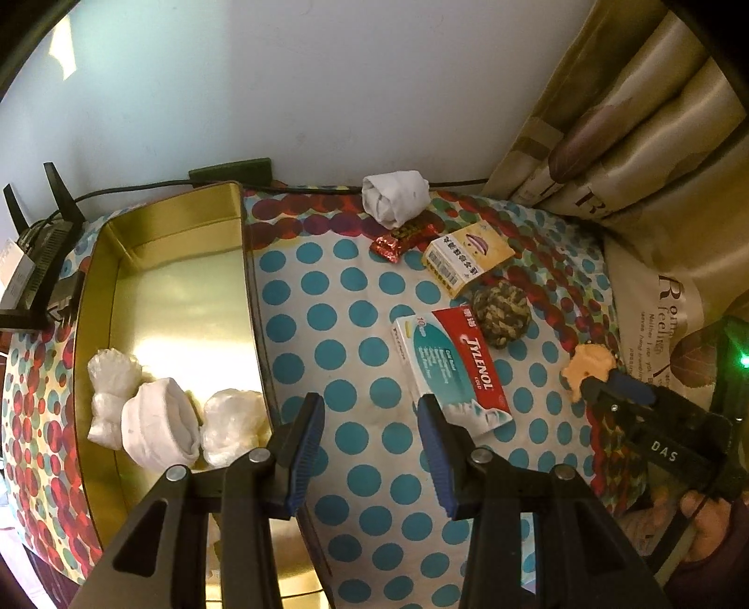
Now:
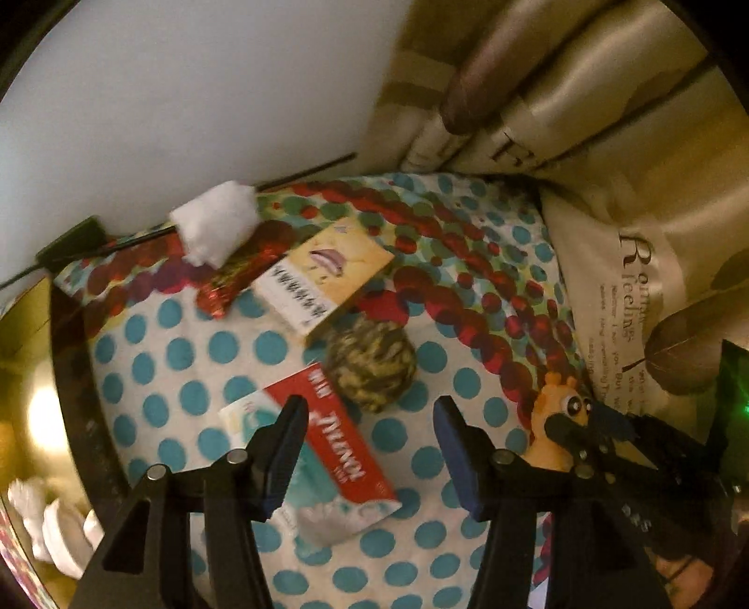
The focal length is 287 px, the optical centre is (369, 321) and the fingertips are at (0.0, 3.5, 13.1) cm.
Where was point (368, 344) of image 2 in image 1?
[509, 294]
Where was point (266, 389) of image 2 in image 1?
[433, 312]
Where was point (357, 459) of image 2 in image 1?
[488, 375]
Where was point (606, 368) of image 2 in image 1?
[641, 373]
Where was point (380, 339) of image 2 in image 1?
[515, 293]
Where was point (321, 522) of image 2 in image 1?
[461, 417]
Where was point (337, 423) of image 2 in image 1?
[478, 346]
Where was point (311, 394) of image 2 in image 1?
[464, 322]
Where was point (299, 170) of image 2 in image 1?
[442, 181]
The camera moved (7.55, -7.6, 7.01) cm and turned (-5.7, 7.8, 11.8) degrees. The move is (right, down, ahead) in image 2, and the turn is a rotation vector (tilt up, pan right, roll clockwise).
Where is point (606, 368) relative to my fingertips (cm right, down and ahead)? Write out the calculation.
Match in image 1: (641, 373)
Lens distortion: too large to triangulate
Depth ≈ 21.3 cm
Right of the camera ≈ 23.9 cm
Down from the camera ≈ 4.7 cm
From the fingertips = (right, down, depth) - fingertips = (23.9, 4.7, 21.3) - (0.0, 3.5, 13.1) = (23.9, 1.2, 8.2) cm
Would the fingertips close on that exact spot? no
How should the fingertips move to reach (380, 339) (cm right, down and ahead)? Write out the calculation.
Match in image 1: (515, 293)
Lens distortion: too large to triangulate
Depth ≈ 15.3 cm
Right of the camera = (x - centre x) · depth / focal length = (380 - 369) · 15.3 / 287 = 0.6 cm
Down from the camera = (y - centre y) · depth / focal length = (339 - 321) · 15.3 / 287 = 1.0 cm
From the fingertips = (right, down, depth) - fingertips = (0.6, 1.0, 15.3) - (0.0, 3.5, 13.1) = (0.6, -2.5, 2.2) cm
Would the fingertips close on that exact spot? no
